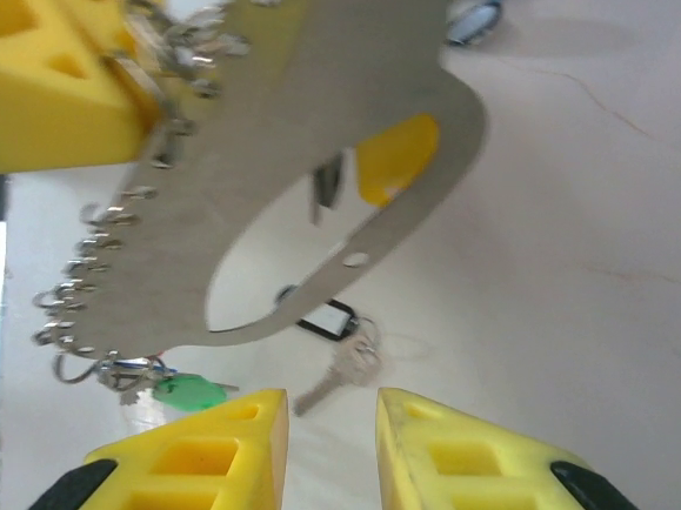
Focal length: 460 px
Seen from the camera, which is farther off, the surface at <224, 170> or the surface at <626, 51>? Reply in plain English. -> The surface at <626, 51> lies farther out.
Please determine whether the surface at <60, 434> is closer to the camera than the surface at <209, 153>. -> no
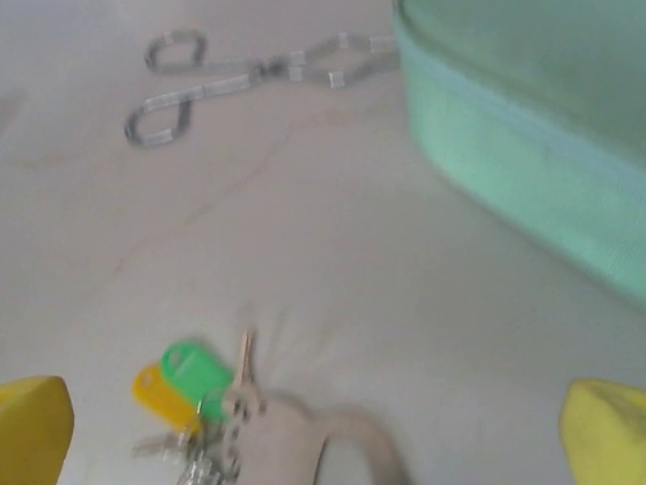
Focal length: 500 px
Seen from the camera, which is farther off, the surface at <459, 293> or the surface at <575, 390>? Reply in plain English. -> The surface at <459, 293> lies farther out.
Please determine whether the surface at <454, 223> is closer to the camera than the surface at <247, 178>. -> yes
